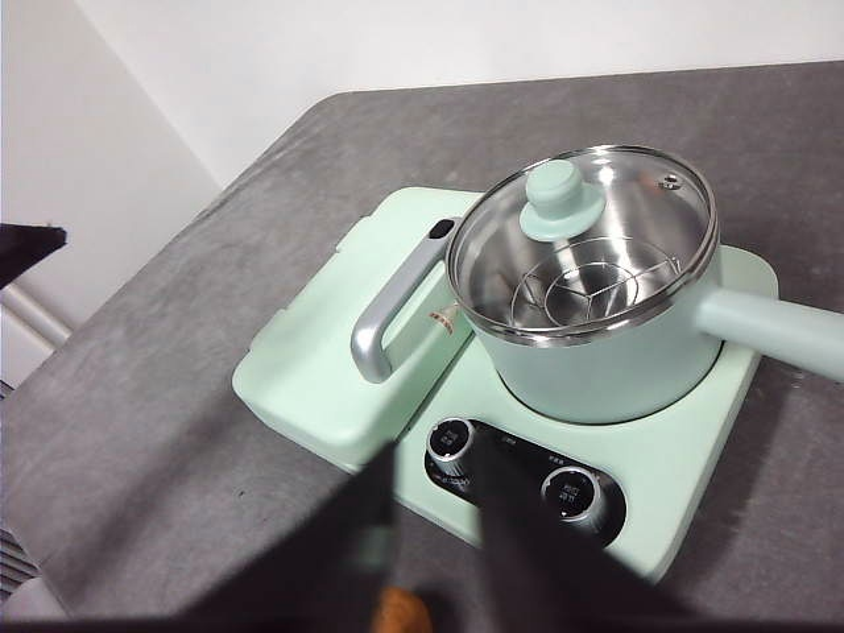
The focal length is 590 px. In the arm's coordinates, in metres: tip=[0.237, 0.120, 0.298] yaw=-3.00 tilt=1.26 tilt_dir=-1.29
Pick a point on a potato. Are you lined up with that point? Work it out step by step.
Potato: pixel (400, 612)
Spot straight below the gripper: below the image
Error right in the image ≈ -0.123 m
Error up in the image ≈ 0.079 m
Image right, in the arm's axes = (cos(yaw), sin(yaw)) = (cos(-3.00), sin(-3.00)) = (-0.990, -0.141)
Image up, in the arm's axes = (-sin(yaw), cos(yaw)) = (0.141, -0.990)
Move = error right × image right + error up × image up = -0.123 × (-0.990, -0.141) + 0.079 × (0.141, -0.990) = (0.133, -0.061) m
New position = tip + move = (0.237, 0.120) + (0.133, -0.061) = (0.370, 0.059) m
Distance to move = √(0.133² + (-0.061)²) = 0.146 m
Lined up (within 0.02 m)? 0.146 ≥ 0.02, so no
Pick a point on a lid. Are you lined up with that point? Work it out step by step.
Lid: pixel (583, 244)
Spot straight below the gripper: below the image
Error right in the image ≈ 0.043 m
Error up in the image ≈ 0.231 m
Image right, in the arm's axes = (cos(yaw), sin(yaw)) = (cos(-3.00), sin(-3.00)) = (-0.990, -0.141)
Image up, in the arm's axes = (-sin(yaw), cos(yaw)) = (0.141, -0.990)
Move = error right × image right + error up × image up = 0.043 × (-0.990, -0.141) + 0.231 × (0.141, -0.990) = (-0.010, -0.235) m
New position = tip + move = (0.237, 0.120) + (-0.010, -0.235) = (0.227, -0.115) m
Distance to move = √((-0.010)² + (-0.235)²) = 0.235 m
Lined up (within 0.02 m)? 0.235 ≥ 0.02, so no
